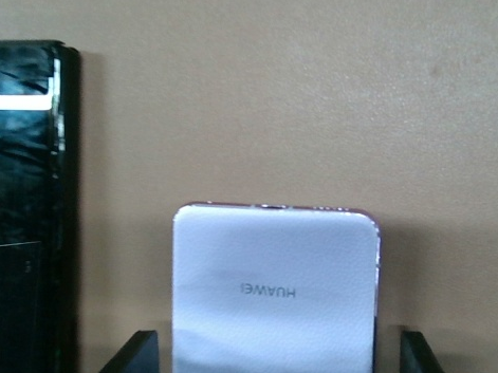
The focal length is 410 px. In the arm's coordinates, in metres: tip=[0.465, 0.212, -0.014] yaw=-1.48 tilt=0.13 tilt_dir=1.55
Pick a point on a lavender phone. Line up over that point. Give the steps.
Lavender phone: at (272, 313)
Where the gripper would land: (280, 341)
Offset right in the image ≈ 0.003 m
Offset up in the image ≈ 0.020 m
Image right, in the arm's axes = (cos(yaw), sin(yaw)) = (cos(-1.48), sin(-1.48)) = (0.091, -0.996)
Image up, in the arm's axes = (-sin(yaw), cos(yaw)) = (0.996, 0.091)
Move = offset right * image right + offset up * image up = 0.003 * (0.091, -0.996) + 0.020 * (0.996, 0.091) = (0.020, -0.001) m
Goal = tip + move = (0.465, 0.212) + (0.020, -0.001) = (0.485, 0.211) m
Length of the move = sqrt(0.020^2 + (-0.001)^2) = 0.02002 m
Lined up before moving (within 0.02 m)? 0.02002 >= 0.02, so no
